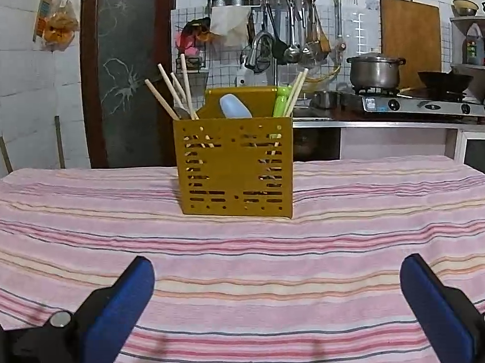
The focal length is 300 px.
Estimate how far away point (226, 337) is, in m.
0.193
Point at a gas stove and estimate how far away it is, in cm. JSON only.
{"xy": [365, 102], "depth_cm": 120.6}
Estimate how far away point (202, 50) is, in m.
1.537
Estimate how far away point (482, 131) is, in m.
1.209
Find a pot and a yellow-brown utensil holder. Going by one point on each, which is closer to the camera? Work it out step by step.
Pot: pixel (370, 69), depth ≈ 127.6 cm
Yellow-brown utensil holder: pixel (235, 166), depth ≈ 37.7 cm
Compare the depths: 37.7 < 127.6
Closer: yellow-brown utensil holder
